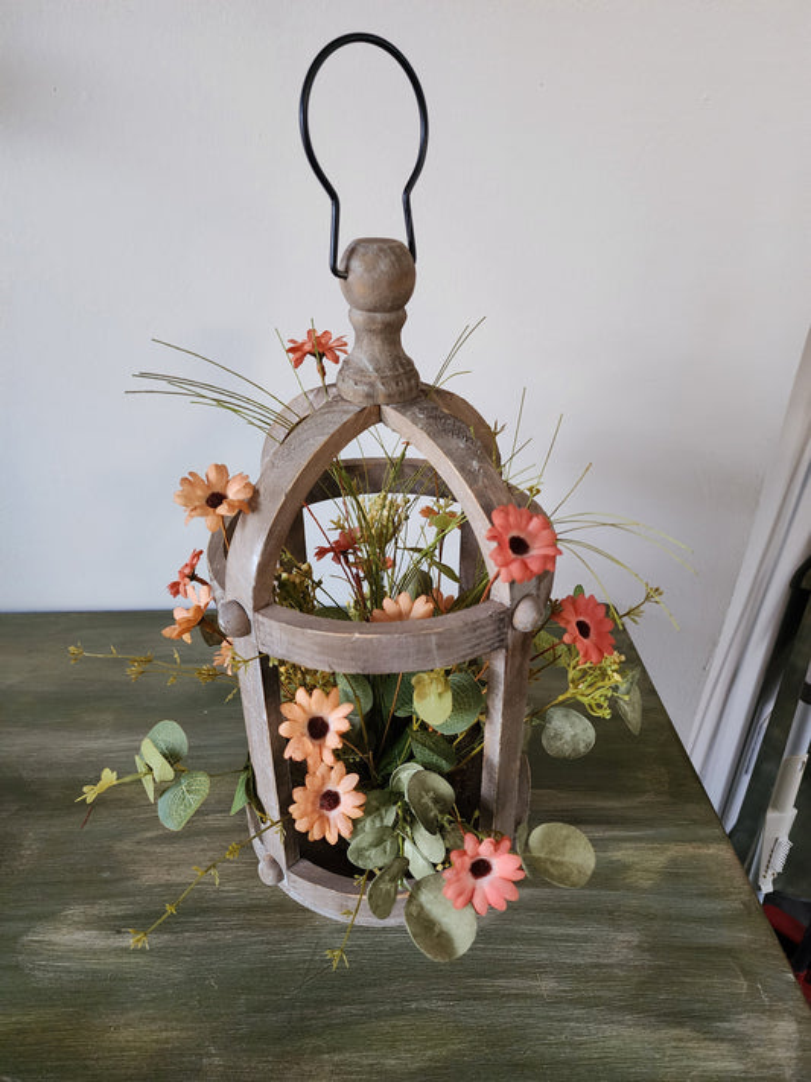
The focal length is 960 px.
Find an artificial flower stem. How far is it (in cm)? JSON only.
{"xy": [347, 933], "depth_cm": 52.1}
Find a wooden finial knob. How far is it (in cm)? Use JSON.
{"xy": [378, 323], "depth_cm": 47.0}
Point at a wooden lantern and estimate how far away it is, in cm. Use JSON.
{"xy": [361, 641], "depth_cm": 44.6}
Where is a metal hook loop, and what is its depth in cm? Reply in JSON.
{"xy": [314, 159], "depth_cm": 43.0}
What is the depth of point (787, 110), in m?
0.680
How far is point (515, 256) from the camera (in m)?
0.729
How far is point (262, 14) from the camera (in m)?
0.636
